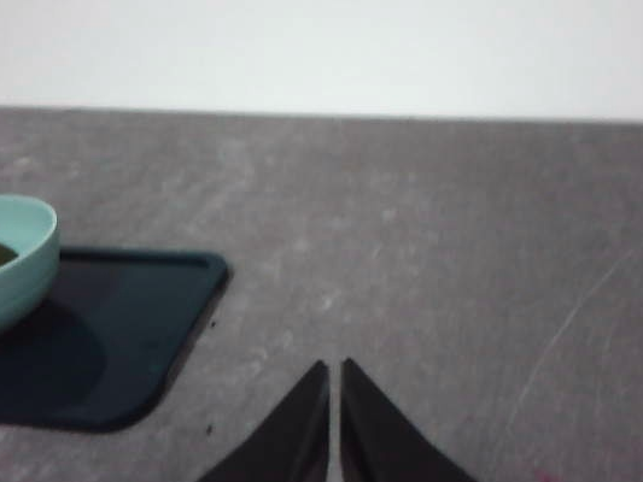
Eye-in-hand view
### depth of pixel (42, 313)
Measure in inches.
14.0

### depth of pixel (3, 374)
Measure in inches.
12.1

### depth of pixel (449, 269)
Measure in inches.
15.2

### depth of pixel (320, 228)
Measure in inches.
17.6

